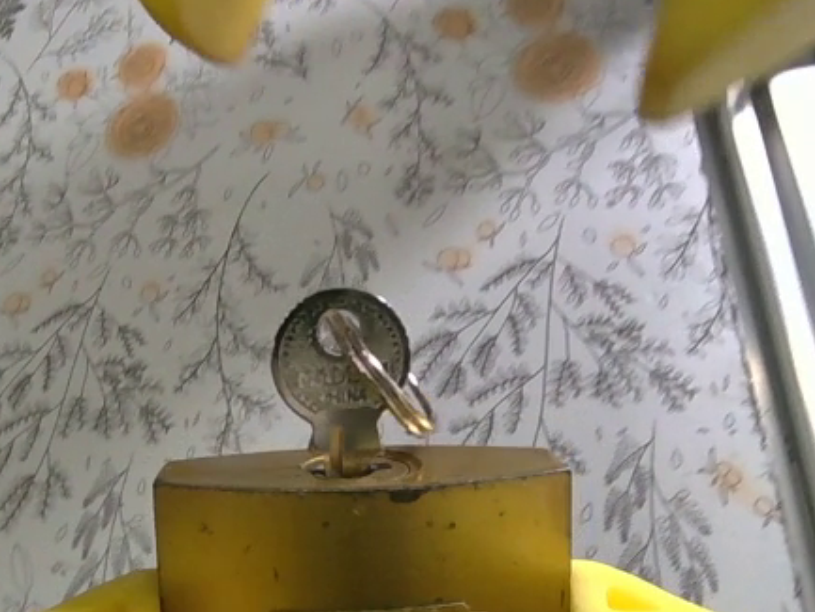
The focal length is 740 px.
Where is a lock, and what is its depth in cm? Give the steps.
Pixel: (366, 595)
Edge pixels: (157, 540), (569, 540)
Apparent span = 569 - 157 = 412 px
True span: about 4.6 cm
Depth = focal length * true span / apparent span = 740 * 4.6 / 412 = 8.3 cm
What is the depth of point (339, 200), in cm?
32.7
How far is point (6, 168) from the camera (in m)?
0.376
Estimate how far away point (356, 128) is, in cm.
34.0
